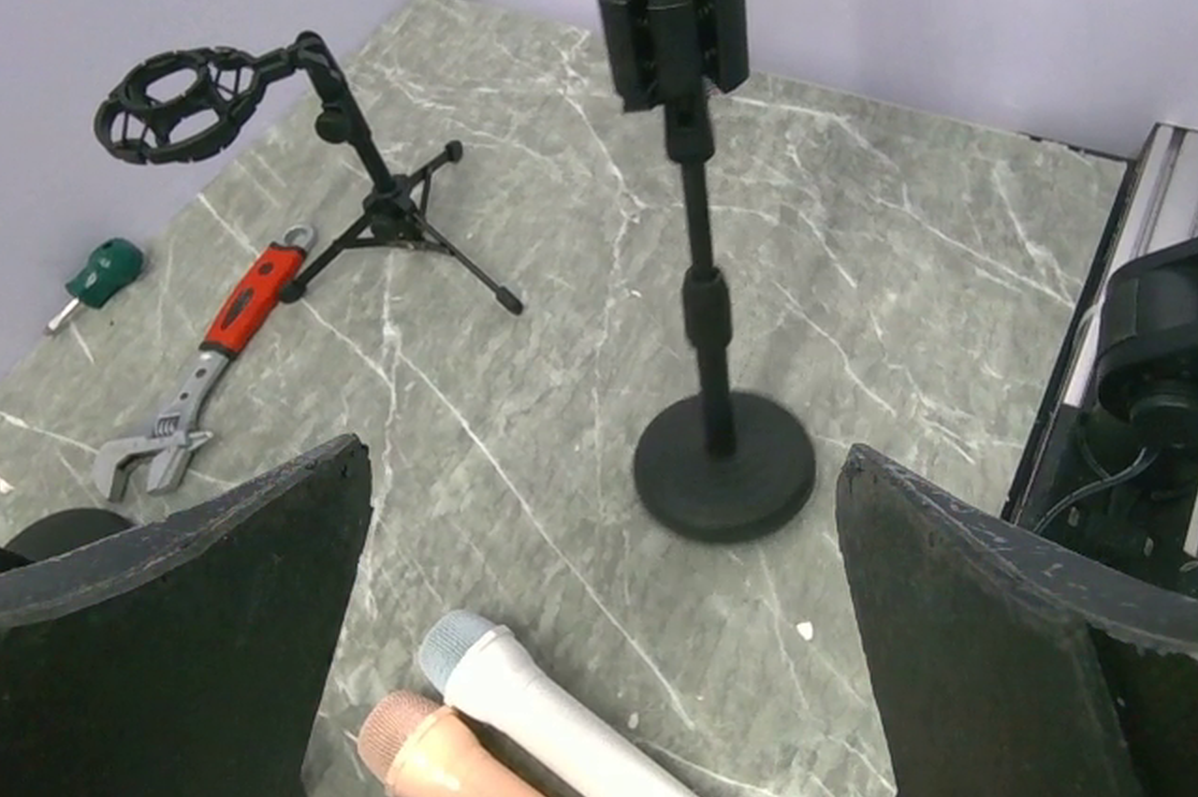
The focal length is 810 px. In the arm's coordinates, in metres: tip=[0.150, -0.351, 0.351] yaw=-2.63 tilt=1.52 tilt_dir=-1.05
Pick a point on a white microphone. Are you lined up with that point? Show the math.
White microphone: at (476, 663)
Going straight down, the gripper lands at: (699, 774)
Gap right in the image ≈ -0.111 m
Gap up in the image ≈ 0.045 m
Image right, in the arm's axes = (cos(yaw), sin(yaw)) = (cos(-2.63), sin(-2.63)) = (-0.872, -0.490)
Image up, in the arm's axes = (-sin(yaw), cos(yaw)) = (0.490, -0.872)
Move = gap right * image right + gap up * image up = -0.111 * (-0.872, -0.490) + 0.045 * (0.490, -0.872) = (0.119, 0.015) m
Target = tip + move = (0.150, -0.351) + (0.119, 0.015) = (0.269, -0.336) m
Distance to move = sqrt(0.119^2 + 0.015^2) = 0.120 m
Lined up (within 0.02 m)? 0.120 >= 0.02, so no
